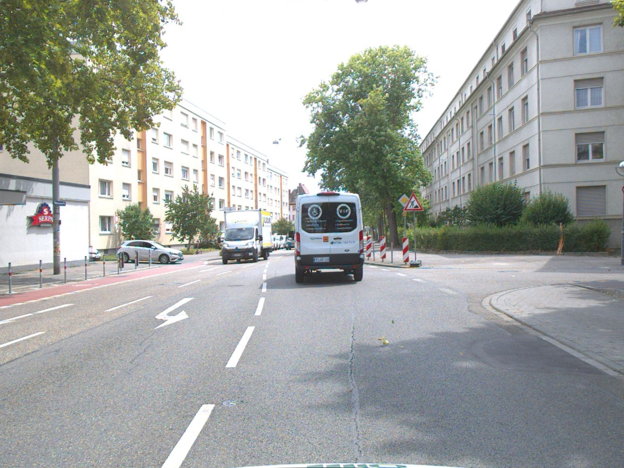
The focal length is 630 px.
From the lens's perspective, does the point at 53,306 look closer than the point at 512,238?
Yes

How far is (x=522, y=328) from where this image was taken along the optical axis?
9.67 m

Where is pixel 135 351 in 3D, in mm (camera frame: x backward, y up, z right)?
(-8179, -1444, -2273)

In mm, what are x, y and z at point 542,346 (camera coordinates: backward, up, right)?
(-8343, -1425, 3068)

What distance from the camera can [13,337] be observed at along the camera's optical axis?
31.9ft

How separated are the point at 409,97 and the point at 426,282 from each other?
134 feet

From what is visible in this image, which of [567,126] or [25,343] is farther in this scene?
[567,126]

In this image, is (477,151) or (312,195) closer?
(312,195)

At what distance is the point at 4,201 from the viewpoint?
26.1 meters

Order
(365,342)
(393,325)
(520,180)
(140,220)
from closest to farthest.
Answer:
(365,342) → (393,325) → (520,180) → (140,220)

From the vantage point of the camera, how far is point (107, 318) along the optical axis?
11.6 metres

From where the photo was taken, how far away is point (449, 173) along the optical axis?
78.0 meters

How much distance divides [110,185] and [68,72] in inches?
1354

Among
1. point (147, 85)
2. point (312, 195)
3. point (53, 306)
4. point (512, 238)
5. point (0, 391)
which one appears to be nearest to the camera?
point (0, 391)

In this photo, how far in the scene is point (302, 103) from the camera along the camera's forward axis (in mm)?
53775

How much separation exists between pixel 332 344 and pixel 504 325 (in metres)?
3.12

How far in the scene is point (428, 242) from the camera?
4031 centimetres

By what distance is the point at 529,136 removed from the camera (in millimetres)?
40384

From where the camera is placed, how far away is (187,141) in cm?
7006

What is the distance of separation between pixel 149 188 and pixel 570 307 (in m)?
51.9

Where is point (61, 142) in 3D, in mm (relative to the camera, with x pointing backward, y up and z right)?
(-26589, 3662, -10485)

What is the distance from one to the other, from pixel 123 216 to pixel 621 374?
4851 centimetres

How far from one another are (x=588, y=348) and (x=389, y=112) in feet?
152
